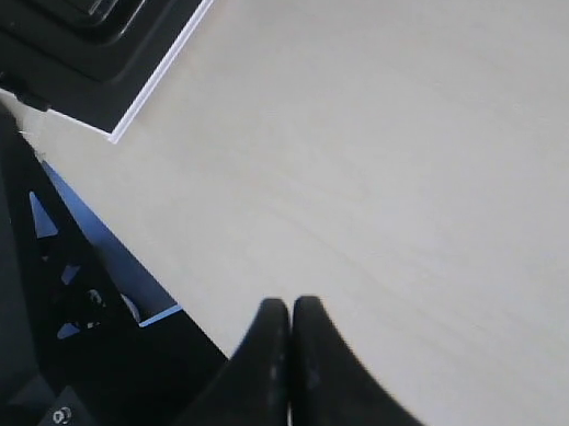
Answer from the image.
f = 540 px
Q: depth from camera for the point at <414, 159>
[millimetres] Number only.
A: 297
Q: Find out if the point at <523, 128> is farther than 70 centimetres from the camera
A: nope
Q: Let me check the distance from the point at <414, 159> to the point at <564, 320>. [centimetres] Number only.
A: 11
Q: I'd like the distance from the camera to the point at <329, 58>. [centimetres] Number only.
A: 33
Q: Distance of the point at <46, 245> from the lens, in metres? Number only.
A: 0.48
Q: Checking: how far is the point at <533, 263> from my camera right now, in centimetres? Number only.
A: 26
